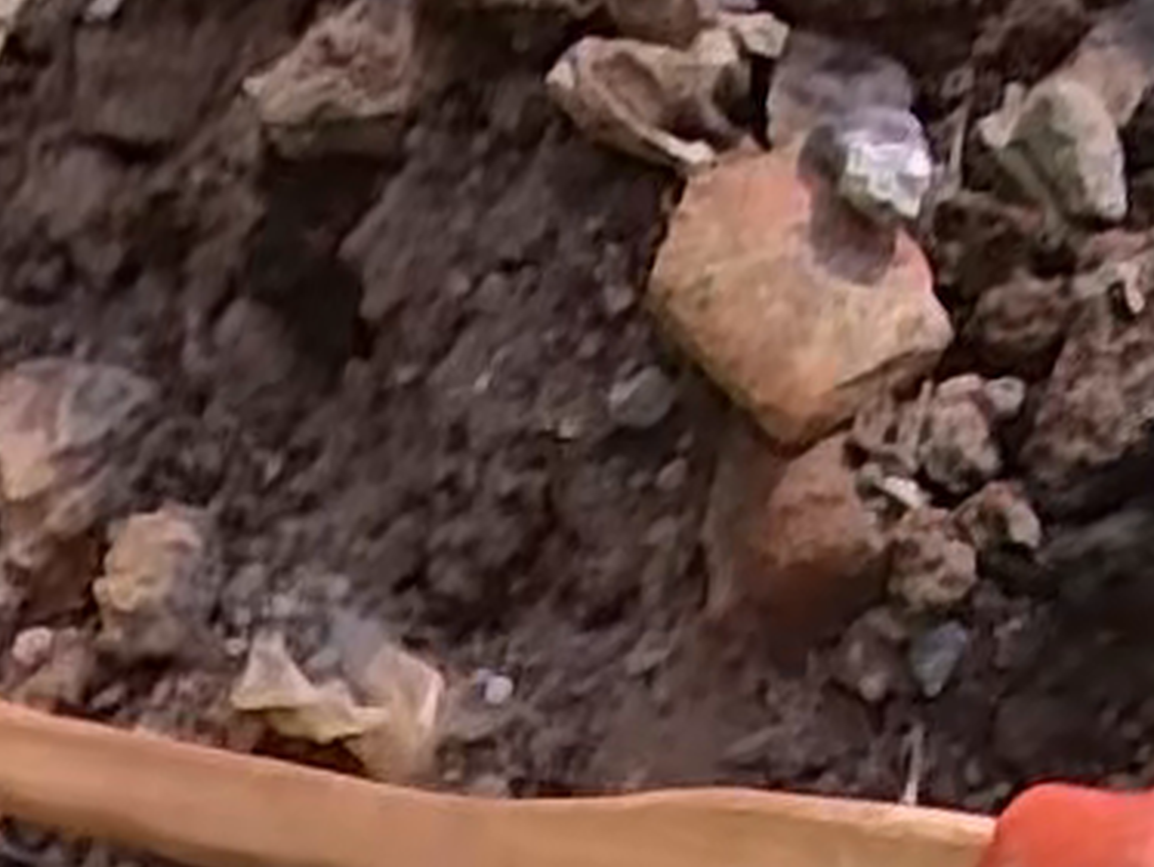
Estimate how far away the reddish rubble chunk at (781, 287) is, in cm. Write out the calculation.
Edge pixels: (691, 175), (899, 384)
Real size ~ 8.3 cm
Size in pixels = sqrt((899 - 691)**2 + (384 - 175)**2) = 295 px
Focal length ~ 2240 px
Distance from the camera = focal length * real size / size in pixels = 2240 * 8.3 / 295 = 63.0 cm
